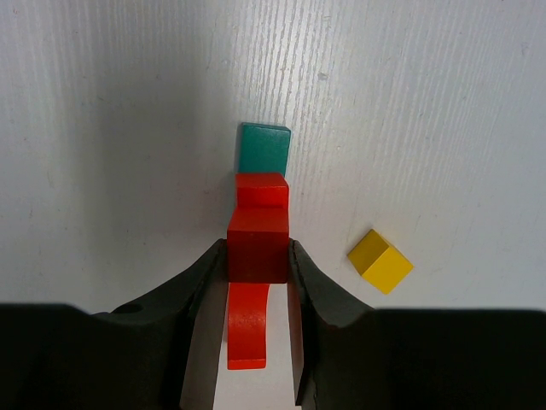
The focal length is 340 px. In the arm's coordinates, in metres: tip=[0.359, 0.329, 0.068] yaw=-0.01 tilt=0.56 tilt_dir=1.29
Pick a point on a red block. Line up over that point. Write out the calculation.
Red block: at (255, 239)
Spot straight below the gripper: (259, 247)
Error right in the picture ≈ -0.003 m
Error up in the picture ≈ 0.008 m
Picture right, in the arm's axes = (cos(yaw), sin(yaw)) = (cos(-0.01), sin(-0.01)) = (1.000, -0.010)
Picture up, in the arm's axes = (-sin(yaw), cos(yaw)) = (0.010, 1.000)
Move = error right · picture right + error up · picture up = -0.003 · (1.000, -0.010) + 0.008 · (0.010, 1.000) = (-0.003, 0.008) m
Target = tip + move = (0.359, 0.329) + (-0.003, 0.008) = (0.356, 0.337) m
Length of the move = √((-0.003)² + 0.008²) = 0.009 m
Lined up before moving (within 0.02 m)? 0.009 < 0.02, so yes
